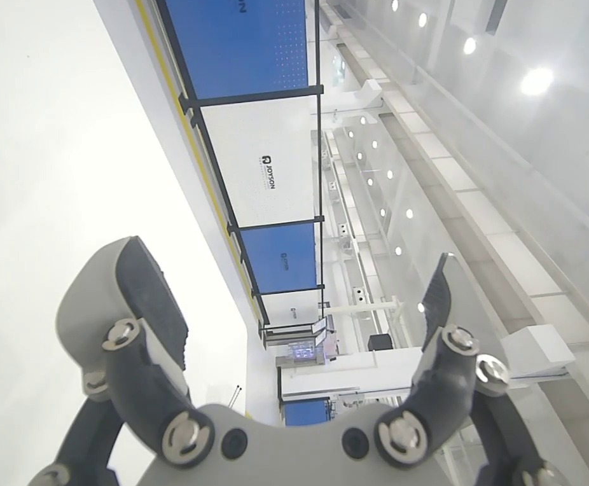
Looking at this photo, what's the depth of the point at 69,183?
about 278 mm

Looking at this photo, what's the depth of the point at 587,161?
about 3185 mm

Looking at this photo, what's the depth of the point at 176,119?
about 2072 mm

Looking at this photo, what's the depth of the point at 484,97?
about 4355 mm

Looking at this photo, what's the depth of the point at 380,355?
about 4205 mm

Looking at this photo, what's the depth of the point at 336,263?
about 6270 mm

